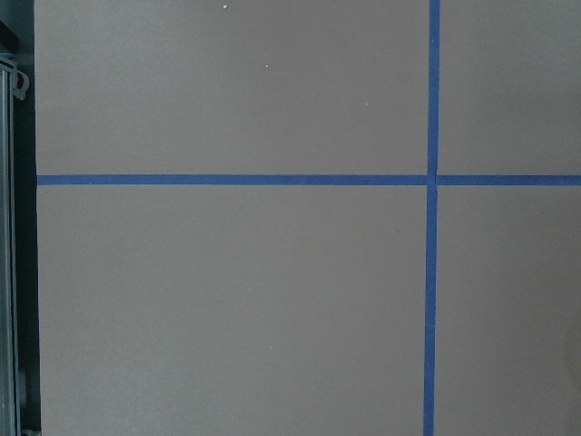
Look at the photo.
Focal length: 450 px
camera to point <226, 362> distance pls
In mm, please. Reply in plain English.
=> The distance between the lens and point <226, 362> is 428 millimetres.
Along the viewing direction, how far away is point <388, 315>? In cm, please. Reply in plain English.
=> Seen from the camera, point <388, 315> lies at a depth of 41.7 centimetres.
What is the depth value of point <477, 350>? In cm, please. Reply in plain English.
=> The distance from the camera to point <477, 350> is 41.1 centimetres.
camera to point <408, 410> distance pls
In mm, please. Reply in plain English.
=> The z-distance from the camera to point <408, 410> is 417 millimetres.
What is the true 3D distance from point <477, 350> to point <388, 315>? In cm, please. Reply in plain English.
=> Between point <477, 350> and point <388, 315>, the distance is 8.8 centimetres.
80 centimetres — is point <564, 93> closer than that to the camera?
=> Yes
